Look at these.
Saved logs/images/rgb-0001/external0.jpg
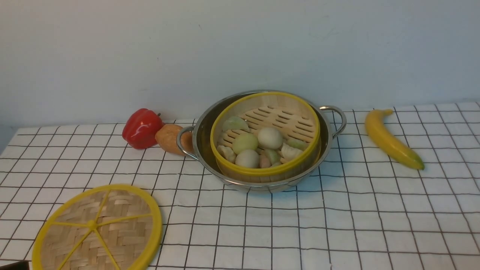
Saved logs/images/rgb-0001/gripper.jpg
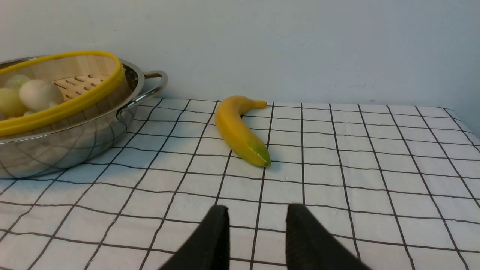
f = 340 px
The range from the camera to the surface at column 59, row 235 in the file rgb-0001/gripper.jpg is 335 millimetres.
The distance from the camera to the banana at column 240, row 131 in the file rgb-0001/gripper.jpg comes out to 451 millimetres.
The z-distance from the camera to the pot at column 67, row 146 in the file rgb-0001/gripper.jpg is 389 millimetres.
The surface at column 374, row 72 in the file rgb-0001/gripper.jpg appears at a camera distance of 555 millimetres.
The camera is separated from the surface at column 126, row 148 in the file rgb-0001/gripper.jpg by 471 millimetres.
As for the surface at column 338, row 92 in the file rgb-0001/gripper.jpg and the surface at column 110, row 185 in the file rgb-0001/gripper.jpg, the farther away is the surface at column 338, row 92 in the file rgb-0001/gripper.jpg.
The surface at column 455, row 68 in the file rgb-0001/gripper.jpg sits 542 millimetres from the camera.
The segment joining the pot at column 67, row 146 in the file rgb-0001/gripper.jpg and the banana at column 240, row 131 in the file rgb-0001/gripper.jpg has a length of 206 millimetres.
